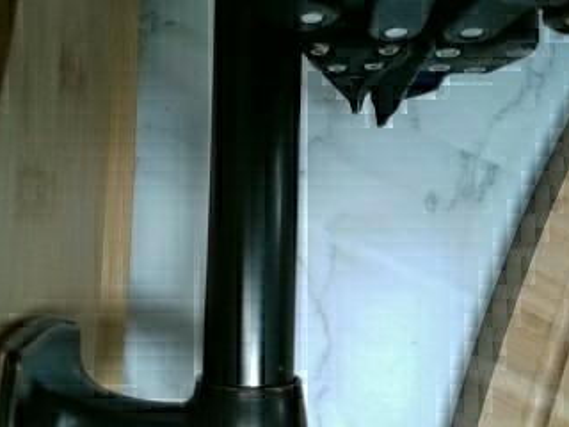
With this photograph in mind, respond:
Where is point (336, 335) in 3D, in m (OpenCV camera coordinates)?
(0.019, 0.043, 0.197)

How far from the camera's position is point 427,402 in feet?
0.645

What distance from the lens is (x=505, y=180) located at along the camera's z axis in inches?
8.16

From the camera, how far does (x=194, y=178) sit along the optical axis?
0.192 meters

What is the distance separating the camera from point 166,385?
18.7 cm

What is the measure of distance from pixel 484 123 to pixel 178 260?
0.124 metres

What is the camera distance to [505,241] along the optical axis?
0.205m

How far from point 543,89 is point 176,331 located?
16.3cm

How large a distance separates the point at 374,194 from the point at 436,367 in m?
0.065

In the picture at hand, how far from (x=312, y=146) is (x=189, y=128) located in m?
0.045

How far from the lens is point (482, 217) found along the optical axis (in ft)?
0.673

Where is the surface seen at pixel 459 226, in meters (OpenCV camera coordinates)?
(0.064, 0.005, 0.204)

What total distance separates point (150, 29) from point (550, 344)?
0.176m

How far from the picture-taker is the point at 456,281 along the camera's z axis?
202 millimetres

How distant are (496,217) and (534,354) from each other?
0.049 m

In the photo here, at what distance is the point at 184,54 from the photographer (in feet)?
0.641

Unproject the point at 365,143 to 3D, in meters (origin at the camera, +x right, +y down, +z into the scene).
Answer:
(0.030, -0.026, 0.203)

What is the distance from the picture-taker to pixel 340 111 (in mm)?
203
